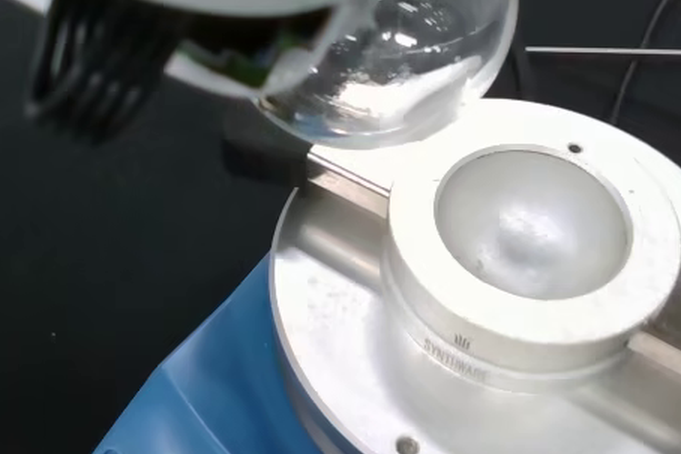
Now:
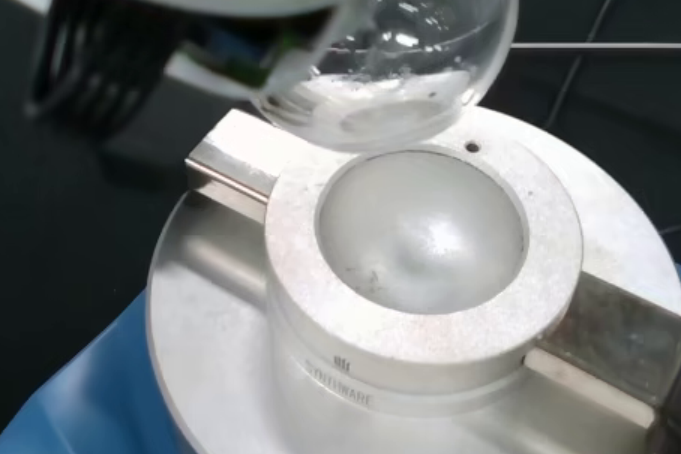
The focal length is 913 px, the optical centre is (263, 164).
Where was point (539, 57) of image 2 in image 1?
[596, 62]
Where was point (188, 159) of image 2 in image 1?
[309, 154]
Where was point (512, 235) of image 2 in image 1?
[613, 230]
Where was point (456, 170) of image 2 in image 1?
[560, 168]
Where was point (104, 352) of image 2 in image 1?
[219, 329]
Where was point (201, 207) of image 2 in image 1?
[314, 198]
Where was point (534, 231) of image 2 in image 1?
[638, 226]
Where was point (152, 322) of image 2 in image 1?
[277, 301]
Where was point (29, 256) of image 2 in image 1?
[120, 240]
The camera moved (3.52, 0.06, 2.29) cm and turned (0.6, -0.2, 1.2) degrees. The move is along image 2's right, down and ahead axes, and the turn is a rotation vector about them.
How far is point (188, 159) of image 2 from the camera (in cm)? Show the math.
In image 1: (309, 154)
Lens distortion: small
Without the rotation = (309, 154) rotated by (-0.6, 0.2, -1.2) degrees = (312, 163)
Shift in x = 312 - 188 = 124 px
Pixels from centre = 312 - 263 = 49 px
Depth = (focal length · move right - pixels from centre · move ahead) / shift = (913 · 3.52 - 49 · 2.29) / 124 = (3213.76 - 112.21) / 124 = 3101.55 / 124 = 25.0 cm
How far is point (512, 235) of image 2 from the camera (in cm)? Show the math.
In image 1: (613, 230)
Lens distortion: small
Without the rotation = (613, 230) rotated by (-0.6, 0.2, -1.2) degrees = (618, 232)
Shift in x = 618 - 512 = 106 px
Pixels from centre = 618 - 263 = 355 px
Depth = (focal length · move right - pixels from centre · move ahead) / shift = (913 · 3.52 - 355 · 2.29) / 106 = (3213.76 - 812.95) / 106 = 2400.81 / 106 = 22.6 cm
